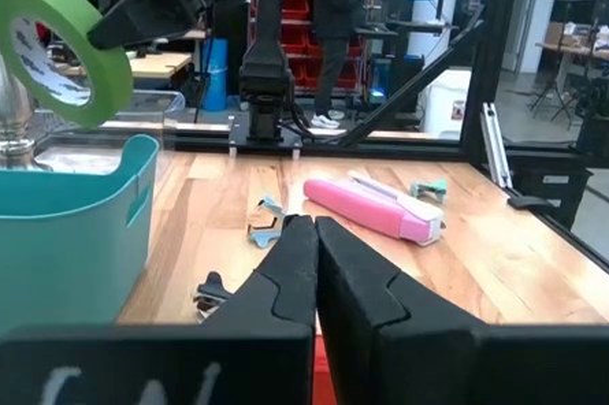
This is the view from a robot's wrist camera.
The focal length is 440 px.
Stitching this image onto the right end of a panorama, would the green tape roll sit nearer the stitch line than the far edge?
Yes
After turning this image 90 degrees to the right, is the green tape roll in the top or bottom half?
Top
